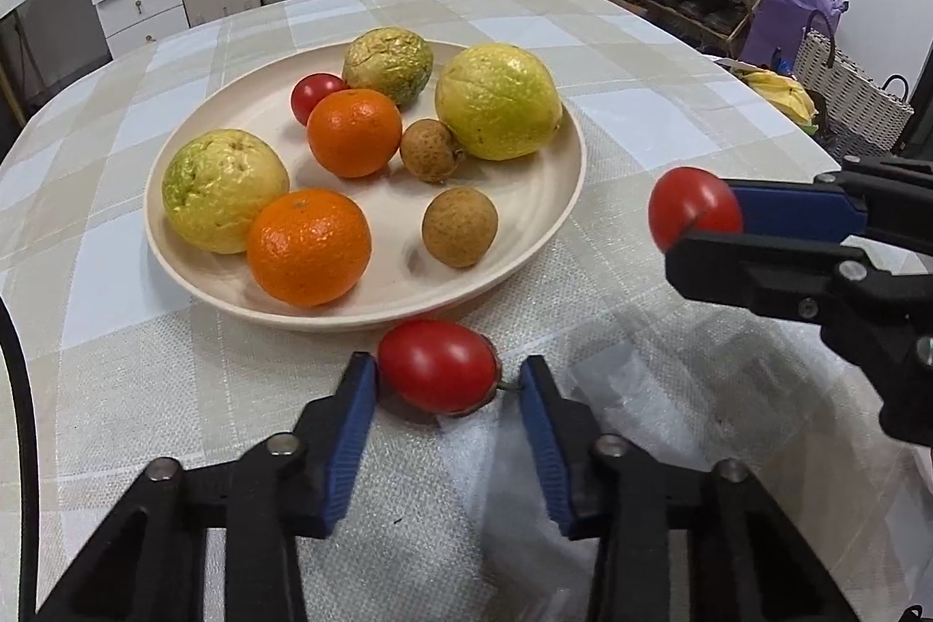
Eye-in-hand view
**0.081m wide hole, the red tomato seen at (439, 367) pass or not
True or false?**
true

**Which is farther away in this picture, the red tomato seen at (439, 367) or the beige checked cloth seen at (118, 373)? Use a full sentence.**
Comparing how far the red tomato seen at (439, 367) and the beige checked cloth seen at (118, 373) are from the camera, the farther is the beige checked cloth.

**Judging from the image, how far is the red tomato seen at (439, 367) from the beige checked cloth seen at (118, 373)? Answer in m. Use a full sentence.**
The 3D distance between the red tomato seen at (439, 367) and the beige checked cloth seen at (118, 373) comes to 0.152m.

